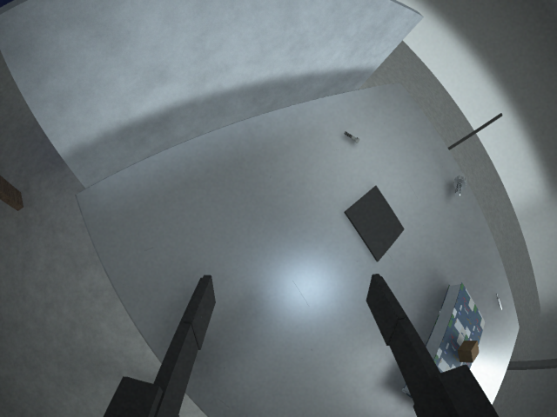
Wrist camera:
**For the log: distance between the tile at x=375, y=222 and the block at x=468, y=351 (cm)? Just the number.**
24.6

**Looking at this photo, what's the depth of the tile at x=375, y=222 (cm)? Just the number.**
28.8

**Which one is closer to the lens, the book at x=453, y=329 or the spot at pixel x=431, y=162, in this image?**
book at x=453, y=329

**ok so the spot at pixel x=134, y=231 and the block at x=468, y=351, which one is further away from the camera in this shot**
block at x=468, y=351

**Looking at this photo, what's the depth of the spot at pixel x=468, y=315 (cm)? Just the number.**
27.8

**Which lies at a shorter distance from the camera: the spot at pixel x=359, y=274 or the bolt at x=352, y=136?**
spot at pixel x=359, y=274

